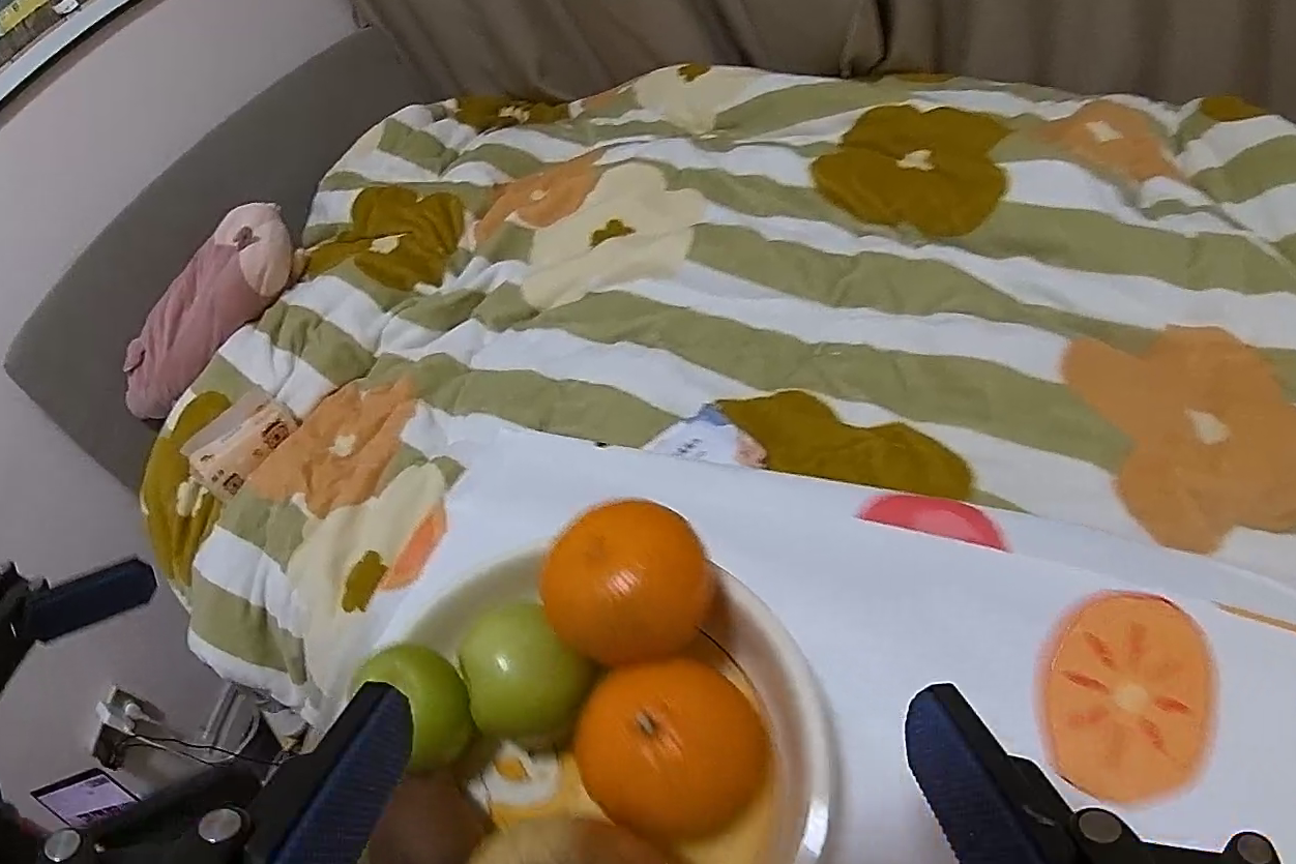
To narrow the gap between the green apple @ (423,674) and the large orange @ (625,575) by nudging only the large orange @ (625,575), which side of the large orange @ (625,575) do you touch, left or right, in the camera's view? right
If the image were displayed upside down on a monitor, which of the small red tomato @ (952,519) or the green apple would a viewer see further up the screen? the green apple
If x increases rightward in the image, is the image x of the large orange @ (625,575) minus the image x of the small red tomato @ (952,519) positive or negative? negative
If the photo were cut vertically halfway between the green apple and the small red tomato @ (952,519), would the green apple be on the left or right piece? left
